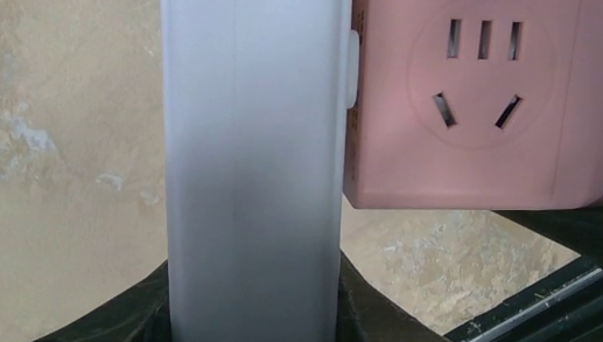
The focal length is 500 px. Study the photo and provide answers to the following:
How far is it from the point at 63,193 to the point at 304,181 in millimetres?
234

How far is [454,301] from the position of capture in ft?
1.03

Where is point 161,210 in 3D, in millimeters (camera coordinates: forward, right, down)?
(281, -79, 22)

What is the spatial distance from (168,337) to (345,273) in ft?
0.14

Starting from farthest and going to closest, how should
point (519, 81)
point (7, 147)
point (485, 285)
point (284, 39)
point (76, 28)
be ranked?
point (485, 285), point (7, 147), point (76, 28), point (519, 81), point (284, 39)

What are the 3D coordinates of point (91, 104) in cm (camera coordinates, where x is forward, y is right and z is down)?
(25.4, -10.8, -3.4)

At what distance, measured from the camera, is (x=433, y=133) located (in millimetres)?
101

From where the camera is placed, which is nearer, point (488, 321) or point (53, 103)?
point (53, 103)

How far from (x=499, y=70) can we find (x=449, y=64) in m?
0.01

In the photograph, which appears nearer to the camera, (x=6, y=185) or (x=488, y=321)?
(x=6, y=185)

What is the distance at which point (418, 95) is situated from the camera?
99 millimetres

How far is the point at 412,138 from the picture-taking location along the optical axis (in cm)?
10.1

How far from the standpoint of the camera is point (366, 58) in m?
0.10

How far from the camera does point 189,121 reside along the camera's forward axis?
78 mm

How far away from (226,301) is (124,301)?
0.075 feet

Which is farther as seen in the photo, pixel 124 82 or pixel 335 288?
pixel 124 82

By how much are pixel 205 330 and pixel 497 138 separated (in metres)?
0.07

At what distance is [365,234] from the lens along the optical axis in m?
0.29

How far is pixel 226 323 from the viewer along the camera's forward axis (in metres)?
0.09

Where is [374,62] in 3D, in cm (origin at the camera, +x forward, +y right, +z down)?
(9.7, 1.4, -2.1)

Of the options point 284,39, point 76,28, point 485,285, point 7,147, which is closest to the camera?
point 284,39

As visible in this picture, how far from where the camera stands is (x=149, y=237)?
0.29m

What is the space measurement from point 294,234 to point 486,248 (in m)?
0.24
